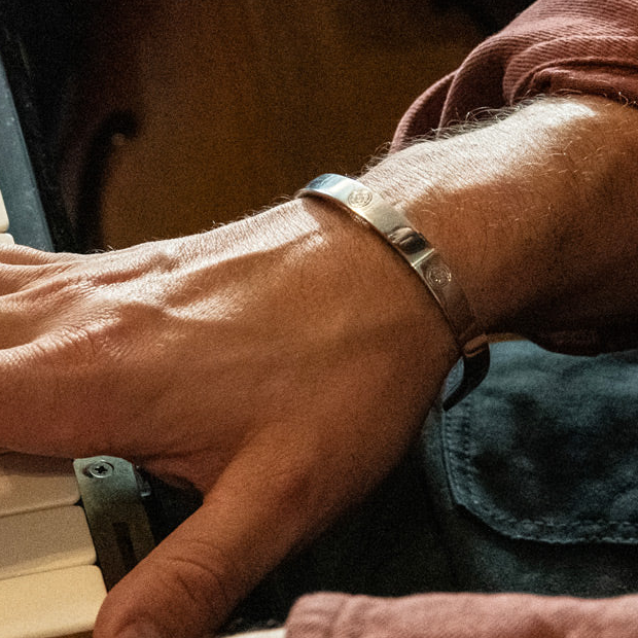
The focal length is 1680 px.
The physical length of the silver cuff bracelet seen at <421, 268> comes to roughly 5.6 centimeters.
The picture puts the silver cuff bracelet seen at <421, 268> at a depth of 37.4 centimeters.
